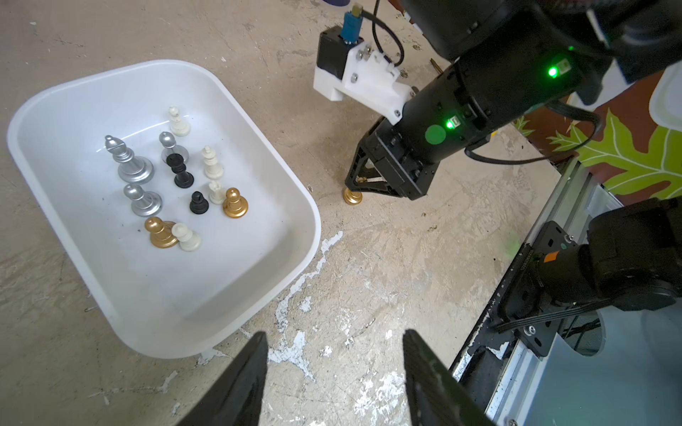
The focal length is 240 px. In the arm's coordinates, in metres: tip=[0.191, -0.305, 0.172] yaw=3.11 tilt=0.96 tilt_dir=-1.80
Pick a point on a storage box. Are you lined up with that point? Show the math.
Storage box: pixel (206, 291)
Going straight down, the gripper lands at: (294, 339)
Offset right in the picture ~ -0.087 m
Offset up in the picture ~ 0.038 m
Picture right, in the arm's axes = (cos(yaw), sin(yaw)) = (cos(3.11), sin(3.11)) = (-1.000, 0.032)
Picture up, in the arm's axes = (-sin(yaw), cos(yaw)) = (-0.032, -1.000)
Move = offset right * picture right + offset up * picture up = -0.087 * (-1.000, 0.032) + 0.038 * (-0.032, -1.000) = (0.086, -0.041) m
New position = tip + move = (0.191, -0.305) + (0.086, -0.041) = (0.277, -0.346) m
Distance to move = sqrt(0.086**2 + (-0.041)**2) = 0.095 m
Lined up (within 0.02 m)? 0.095 >= 0.02, so no
